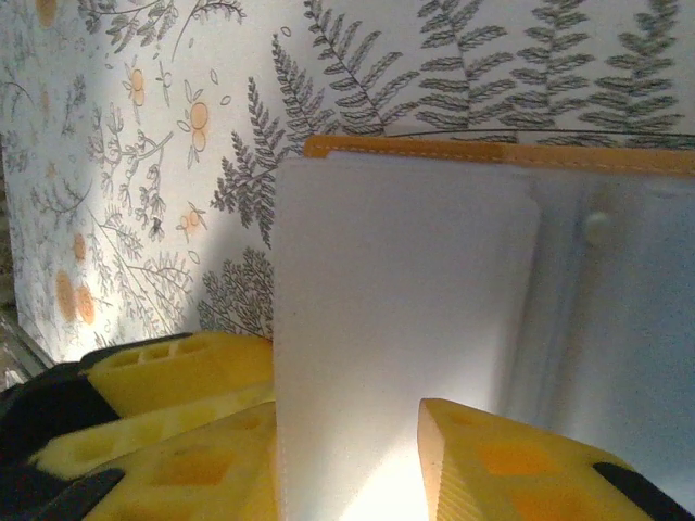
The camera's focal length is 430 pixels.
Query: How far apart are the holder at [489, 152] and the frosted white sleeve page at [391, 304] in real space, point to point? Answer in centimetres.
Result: about 4.5 cm
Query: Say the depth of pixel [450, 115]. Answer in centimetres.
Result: about 10.6 cm
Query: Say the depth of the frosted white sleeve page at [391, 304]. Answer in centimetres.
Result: about 11.3 cm
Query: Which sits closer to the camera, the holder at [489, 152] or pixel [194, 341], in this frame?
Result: the holder at [489, 152]
